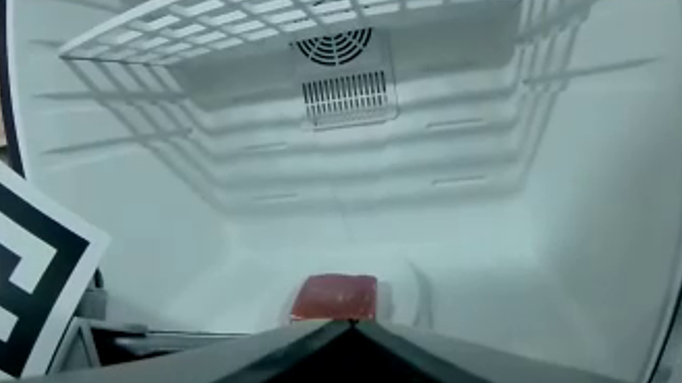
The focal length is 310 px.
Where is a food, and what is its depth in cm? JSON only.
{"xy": [334, 297], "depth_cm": 23.5}
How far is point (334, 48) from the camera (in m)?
0.294
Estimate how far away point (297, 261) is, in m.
0.331
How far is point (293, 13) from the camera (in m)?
0.219
